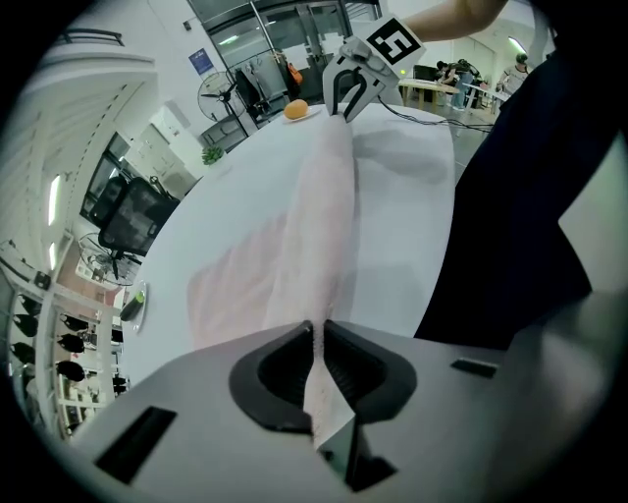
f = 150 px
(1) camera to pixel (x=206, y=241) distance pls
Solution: ~9.7 inches
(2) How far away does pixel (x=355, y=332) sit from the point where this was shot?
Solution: ~3.4 inches
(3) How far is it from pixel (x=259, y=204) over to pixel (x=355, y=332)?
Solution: ~9.4 inches
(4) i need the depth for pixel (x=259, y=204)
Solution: ~9.6 inches
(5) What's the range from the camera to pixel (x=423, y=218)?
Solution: ~6.0 inches
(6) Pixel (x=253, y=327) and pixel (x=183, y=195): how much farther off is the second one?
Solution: ~85.9 inches
